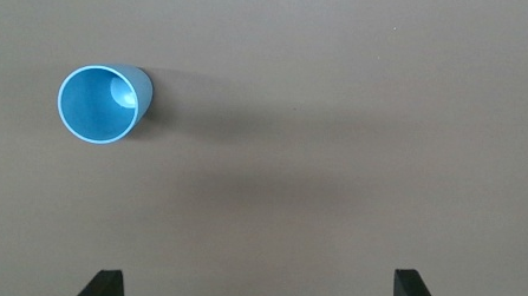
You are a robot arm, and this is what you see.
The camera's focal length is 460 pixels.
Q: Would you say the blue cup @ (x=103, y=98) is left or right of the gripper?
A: Left
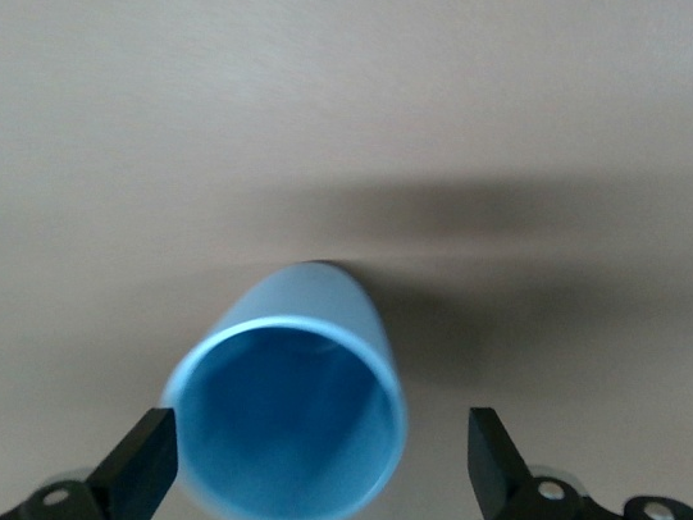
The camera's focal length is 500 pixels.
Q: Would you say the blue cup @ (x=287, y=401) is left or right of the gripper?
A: Left
